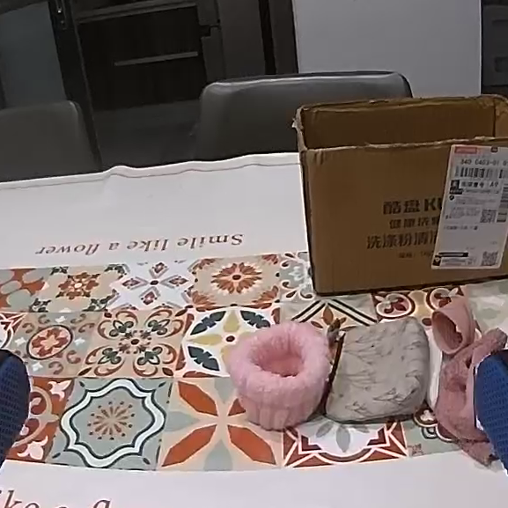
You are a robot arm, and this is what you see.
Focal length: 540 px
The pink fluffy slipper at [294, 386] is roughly 7 cm across.
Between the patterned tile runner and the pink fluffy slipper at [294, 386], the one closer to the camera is the pink fluffy slipper.
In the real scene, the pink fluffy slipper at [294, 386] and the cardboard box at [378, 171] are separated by 20 cm, point to point.
